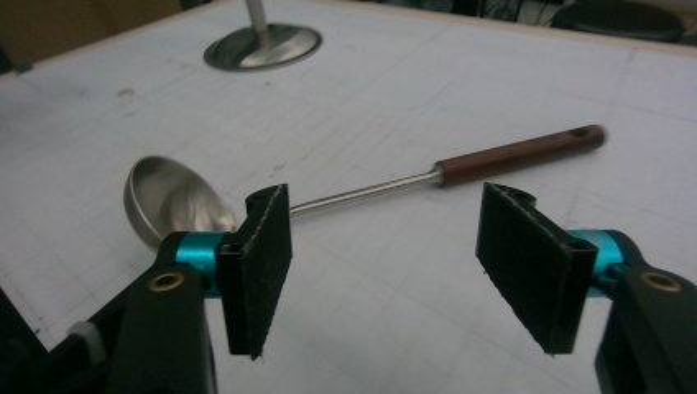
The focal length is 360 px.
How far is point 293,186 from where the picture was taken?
0.247 meters

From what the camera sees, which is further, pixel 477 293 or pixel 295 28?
pixel 295 28

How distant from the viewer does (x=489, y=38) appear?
415 millimetres

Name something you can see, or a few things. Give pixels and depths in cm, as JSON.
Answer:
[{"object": "ladle", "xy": [362, 192], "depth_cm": 23.0}]

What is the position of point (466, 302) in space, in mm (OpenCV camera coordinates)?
(58, 52, 175)

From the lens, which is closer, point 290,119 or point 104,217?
point 104,217

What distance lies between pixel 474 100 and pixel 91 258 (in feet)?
1.010

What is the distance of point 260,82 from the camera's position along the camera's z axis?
1.217 ft

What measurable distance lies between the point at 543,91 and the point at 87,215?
1.232 feet

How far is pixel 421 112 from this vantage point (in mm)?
306

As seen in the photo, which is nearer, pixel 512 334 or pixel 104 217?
pixel 512 334

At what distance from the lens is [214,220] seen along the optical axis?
0.673 ft

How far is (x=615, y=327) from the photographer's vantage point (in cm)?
6.6

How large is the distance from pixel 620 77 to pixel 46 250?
47.1cm

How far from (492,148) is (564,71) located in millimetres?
178

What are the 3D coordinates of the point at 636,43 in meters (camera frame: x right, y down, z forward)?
(0.306, -0.163, 0.376)

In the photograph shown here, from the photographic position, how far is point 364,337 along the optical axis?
0.545 ft

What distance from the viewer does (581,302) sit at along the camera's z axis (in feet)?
0.237
